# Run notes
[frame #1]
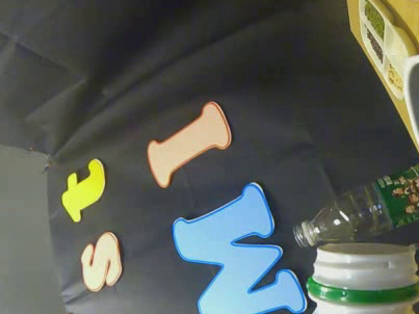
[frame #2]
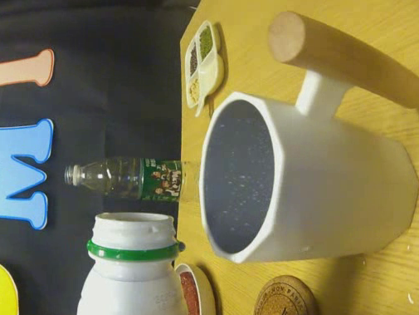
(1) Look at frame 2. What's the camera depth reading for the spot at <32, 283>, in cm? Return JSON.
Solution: {"result_cm": 56.4}
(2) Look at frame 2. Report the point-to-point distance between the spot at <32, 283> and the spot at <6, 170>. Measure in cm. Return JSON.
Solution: {"result_cm": 39.7}
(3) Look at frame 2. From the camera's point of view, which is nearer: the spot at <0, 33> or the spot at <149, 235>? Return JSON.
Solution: {"result": "spot at <149, 235>"}
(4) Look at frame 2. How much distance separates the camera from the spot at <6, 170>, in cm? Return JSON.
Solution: {"result_cm": 63.4}
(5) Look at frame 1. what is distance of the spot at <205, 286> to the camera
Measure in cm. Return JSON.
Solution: {"result_cm": 83.5}
